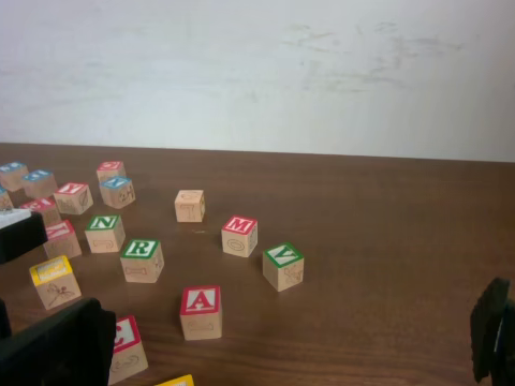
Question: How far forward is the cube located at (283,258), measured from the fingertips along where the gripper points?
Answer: 20cm more.

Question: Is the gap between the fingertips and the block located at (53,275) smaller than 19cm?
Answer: no

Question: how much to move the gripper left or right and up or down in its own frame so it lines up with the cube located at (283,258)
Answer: Aligning the claw with the cube located at (283,258) in gripper coordinates takes 1cm to the right and 12cm down.

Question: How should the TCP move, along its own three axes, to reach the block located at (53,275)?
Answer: The gripper should go 20cm to the left, 12cm down and 18cm forward.

